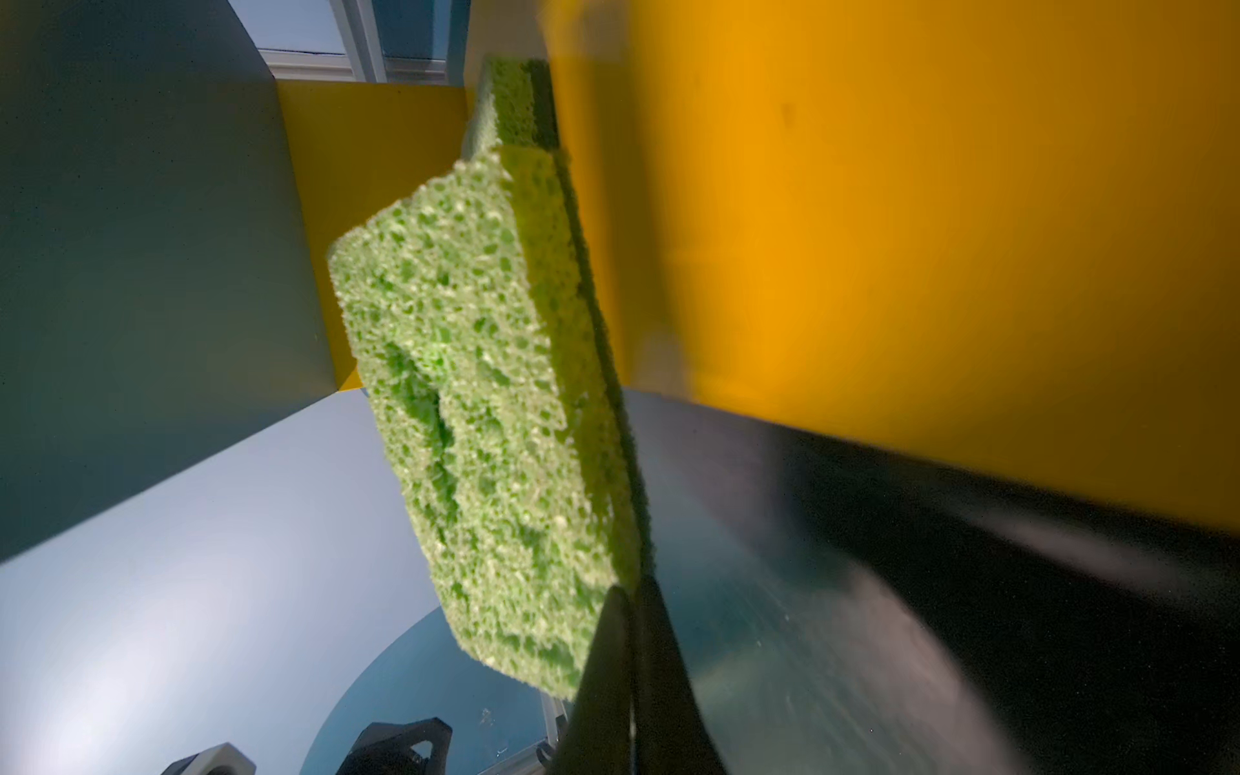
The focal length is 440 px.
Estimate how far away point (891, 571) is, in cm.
7.4
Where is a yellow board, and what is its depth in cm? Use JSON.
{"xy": [893, 313], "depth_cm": 5.5}
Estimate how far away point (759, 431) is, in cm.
10.0
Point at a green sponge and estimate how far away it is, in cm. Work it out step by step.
Pixel: (458, 278)
Edge pixels: (436, 178), (564, 696)
Size in pixels = sqrt((564 - 436)^2 + (696 - 178)^2) = 534 px
Physical size ≈ 12.0 cm
Depth = focal length * physical size / size in pixels = 440 * 12.0 / 534 = 9.9 cm
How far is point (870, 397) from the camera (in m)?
0.061
